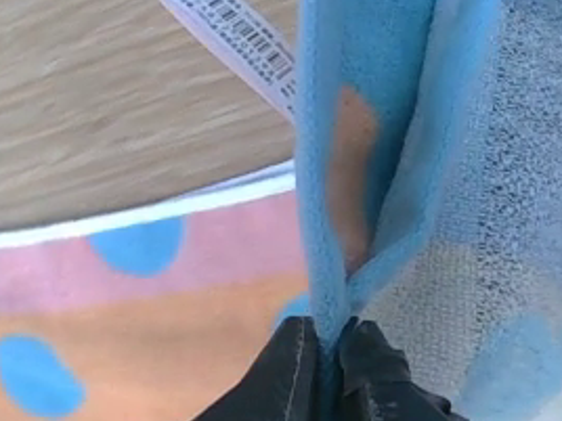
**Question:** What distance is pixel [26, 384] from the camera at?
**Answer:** 37.4 centimetres

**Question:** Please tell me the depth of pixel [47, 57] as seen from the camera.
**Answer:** 34.7 centimetres

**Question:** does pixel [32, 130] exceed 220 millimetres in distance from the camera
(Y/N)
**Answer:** Y

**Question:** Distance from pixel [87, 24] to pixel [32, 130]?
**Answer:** 5.2 centimetres

